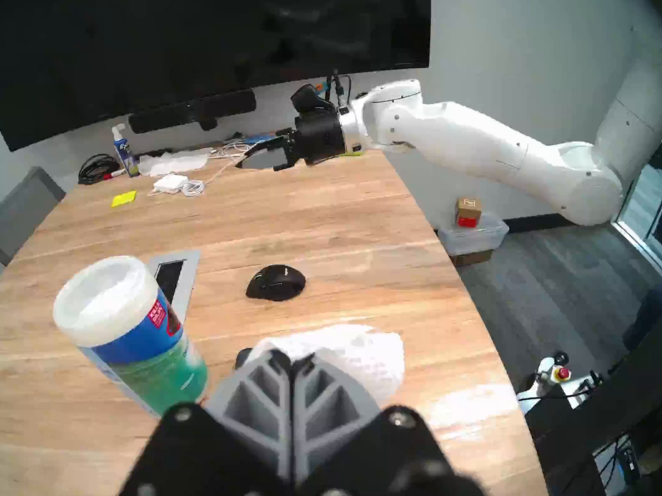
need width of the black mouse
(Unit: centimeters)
7 cm
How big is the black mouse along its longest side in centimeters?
10 cm
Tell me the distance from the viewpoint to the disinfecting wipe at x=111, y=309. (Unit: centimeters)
27 cm
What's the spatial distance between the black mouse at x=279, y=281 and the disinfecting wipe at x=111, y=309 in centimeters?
29 cm
